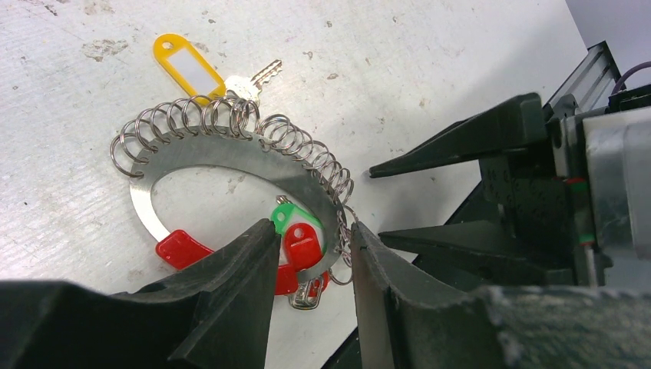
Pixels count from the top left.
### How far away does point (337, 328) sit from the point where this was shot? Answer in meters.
0.220 meters

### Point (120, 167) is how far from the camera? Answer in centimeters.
17.1 centimeters

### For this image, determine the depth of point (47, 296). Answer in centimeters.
3.2 centimeters

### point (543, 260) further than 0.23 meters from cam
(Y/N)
N

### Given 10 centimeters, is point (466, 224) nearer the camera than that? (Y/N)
N

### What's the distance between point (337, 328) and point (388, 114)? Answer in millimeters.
171 millimeters

